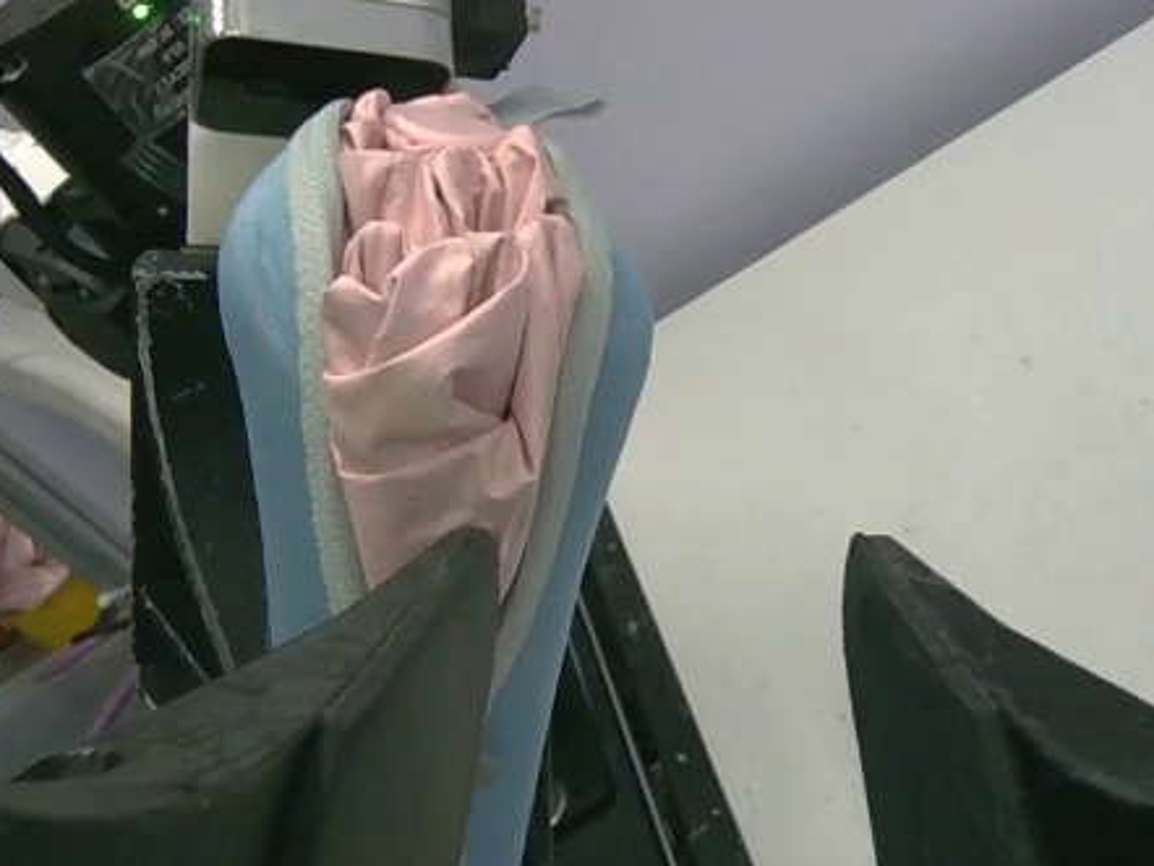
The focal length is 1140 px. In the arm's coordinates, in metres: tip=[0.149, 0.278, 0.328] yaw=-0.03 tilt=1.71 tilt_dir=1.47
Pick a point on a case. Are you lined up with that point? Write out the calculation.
Case: at (565, 476)
Spot straight below the gripper: below the image
Offset right in the image ≈ -0.012 m
Offset up in the image ≈ 0.014 m
Image right, in the arm's axes = (cos(yaw), sin(yaw)) = (cos(-0.03), sin(-0.03)) = (1.000, -0.030)
Image up, in the arm's axes = (-sin(yaw), cos(yaw)) = (0.030, 1.000)
Move = offset right × image right + offset up × image up = -0.012 × (1.000, -0.030) + 0.014 × (0.030, 1.000) = (-0.012, 0.014) m
New position = tip + move = (0.149, 0.278) + (-0.012, 0.014) = (0.137, 0.292) m
Distance to move = √((-0.012)² + 0.014²) = 0.018 m
Lined up (within 0.02 m)? 0.018 < 0.02, so yes
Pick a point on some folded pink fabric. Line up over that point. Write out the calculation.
Folded pink fabric: at (442, 314)
Spot straight below the gripper: below the image
Offset right in the image ≈ -0.011 m
Offset up in the image ≈ 0.012 m
Image right, in the arm's axes = (cos(yaw), sin(yaw)) = (cos(-0.03), sin(-0.03)) = (1.000, -0.030)
Image up, in the arm's axes = (-sin(yaw), cos(yaw)) = (0.030, 1.000)
Move = offset right × image right + offset up × image up = -0.011 × (1.000, -0.030) + 0.012 × (0.030, 1.000) = (-0.011, 0.012) m
New position = tip + move = (0.149, 0.278) + (-0.011, 0.012) = (0.138, 0.290) m
Distance to move = √((-0.011)² + 0.012²) = 0.016 m
Lined up to begin with (within 0.02 m)? 0.016 < 0.02, so yes
